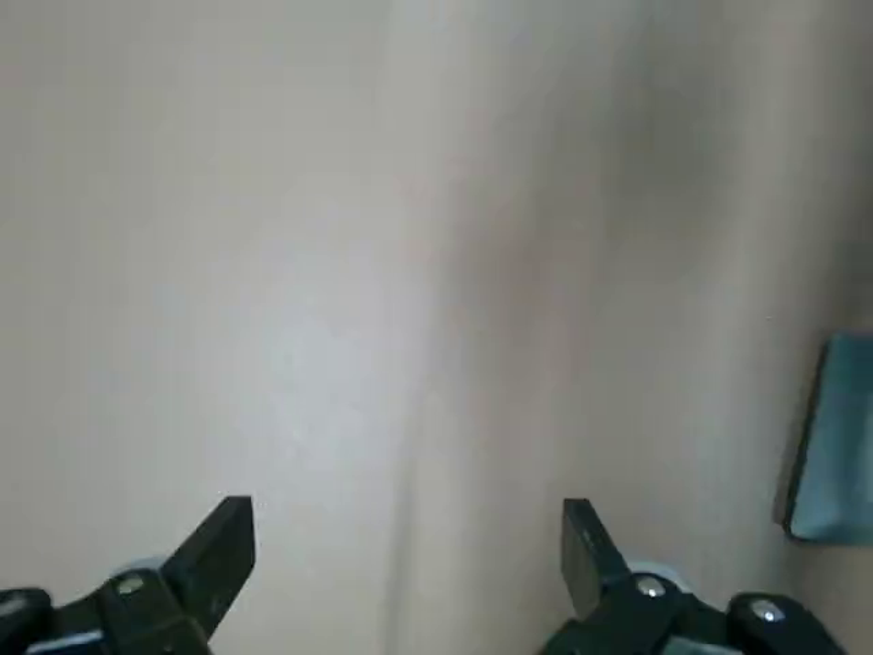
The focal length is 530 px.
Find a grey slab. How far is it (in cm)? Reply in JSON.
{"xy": [835, 435], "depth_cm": 52.6}
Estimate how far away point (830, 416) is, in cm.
52.4
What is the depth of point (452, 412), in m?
0.517
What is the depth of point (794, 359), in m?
0.519
